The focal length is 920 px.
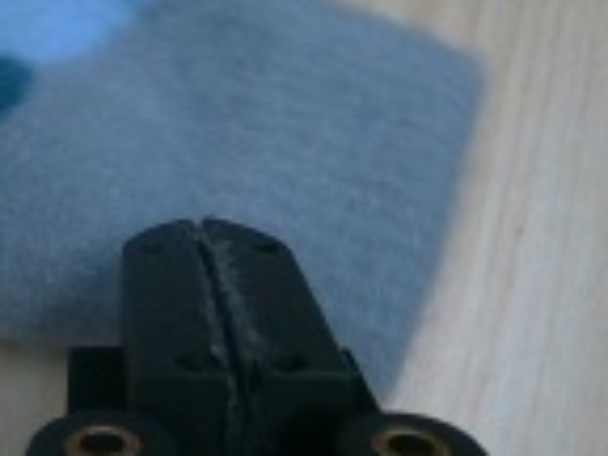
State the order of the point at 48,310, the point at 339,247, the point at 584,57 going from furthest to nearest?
the point at 584,57
the point at 339,247
the point at 48,310

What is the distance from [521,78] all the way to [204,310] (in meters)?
0.089

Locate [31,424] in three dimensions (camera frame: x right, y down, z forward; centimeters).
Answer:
(-3.4, 2.4, 10.9)

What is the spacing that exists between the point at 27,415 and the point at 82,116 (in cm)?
4.2

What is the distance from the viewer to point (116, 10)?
0.137 m

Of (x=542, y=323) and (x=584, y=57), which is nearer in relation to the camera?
(x=542, y=323)

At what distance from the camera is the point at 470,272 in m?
0.138

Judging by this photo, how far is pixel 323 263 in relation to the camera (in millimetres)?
123

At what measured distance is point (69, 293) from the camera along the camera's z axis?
10.6cm

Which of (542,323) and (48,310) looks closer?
(48,310)

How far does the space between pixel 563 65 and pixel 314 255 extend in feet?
0.204

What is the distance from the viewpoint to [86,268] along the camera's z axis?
0.105 metres

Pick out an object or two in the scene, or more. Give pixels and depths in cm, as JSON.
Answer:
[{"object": "grey cuff", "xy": [217, 158], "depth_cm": 12.4}]

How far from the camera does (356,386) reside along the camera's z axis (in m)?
0.080

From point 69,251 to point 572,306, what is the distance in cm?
7.5

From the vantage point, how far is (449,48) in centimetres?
15.5

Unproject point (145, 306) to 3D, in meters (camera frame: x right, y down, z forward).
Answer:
(-0.015, 0.007, 0.085)

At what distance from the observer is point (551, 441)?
0.431 ft
